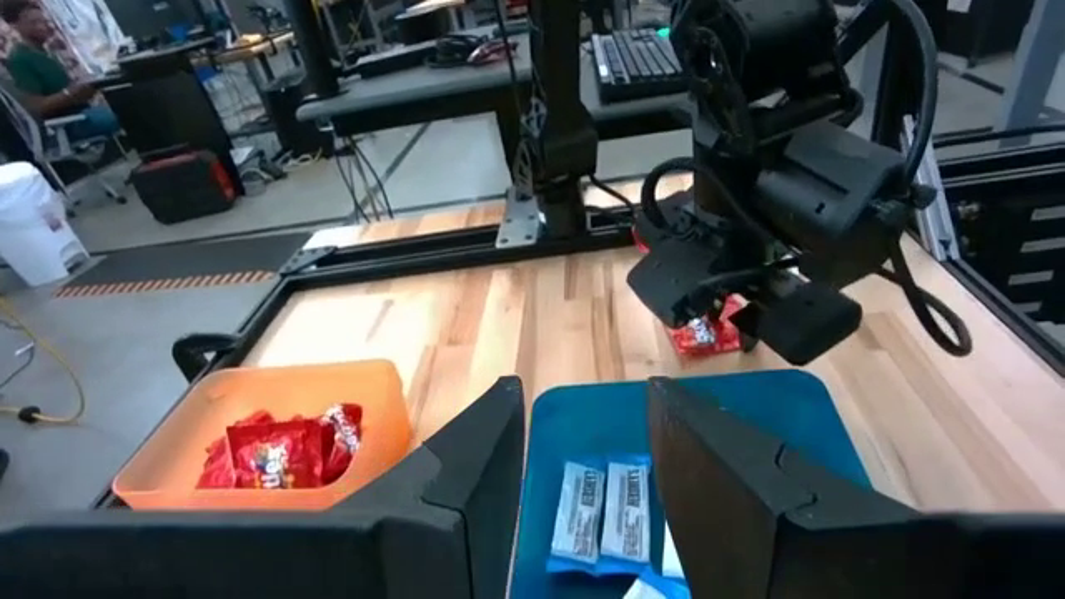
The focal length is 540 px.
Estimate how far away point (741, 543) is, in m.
0.066
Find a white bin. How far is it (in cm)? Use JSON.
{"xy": [42, 248], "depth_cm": 316.6}
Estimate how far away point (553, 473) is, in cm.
36.2
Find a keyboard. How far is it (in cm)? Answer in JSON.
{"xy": [638, 65], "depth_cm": 95.5}
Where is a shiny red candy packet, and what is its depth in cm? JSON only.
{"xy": [275, 450], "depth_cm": 39.2}
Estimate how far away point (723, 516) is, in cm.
7.1
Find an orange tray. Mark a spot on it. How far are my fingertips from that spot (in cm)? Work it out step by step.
Where the fingertips would meet: pixel (587, 398), depth ~ 11.0 cm
Orange tray: pixel (293, 390), depth ~ 46.1 cm
Forward = object depth - fingertip depth = 46.1 - 11.0 = 35.1 cm
Right of the fingertips ~ -21.9 cm
Down from the fingertips ~ 5.4 cm
Total distance = sqrt(forward**2 + right**2 + down**2) = sqrt(35.1**2 + (-21.9)**2 + 5.4**2) = 41.7 cm
